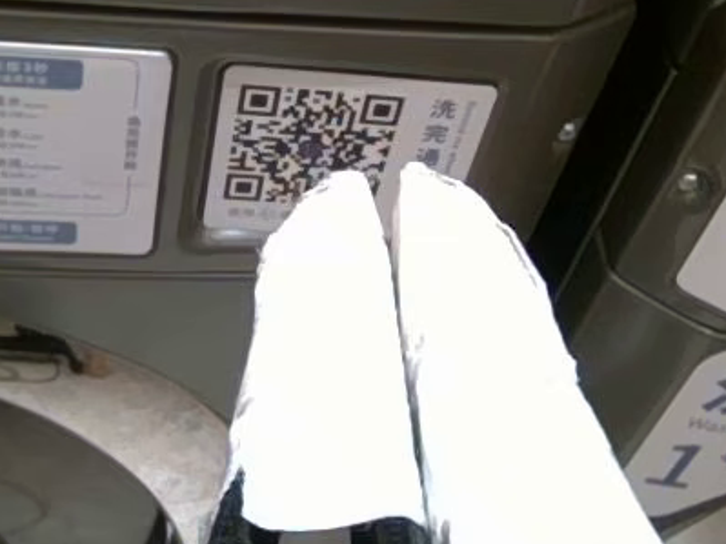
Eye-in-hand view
Where in the image can you see the QR sticker? Answer 'unknown' if you can't see it.
(339, 139)
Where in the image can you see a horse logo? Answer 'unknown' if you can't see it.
unknown
Which is farther from the spot the photo was taken from, point (332, 130) or point (59, 519)?
Between point (332, 130) and point (59, 519), the more distant from the lens is point (59, 519).
What's the spatial distance between point (297, 146) and point (590, 248)?
The vector from point (297, 146) to point (590, 248) has a length of 16.9 centimeters.
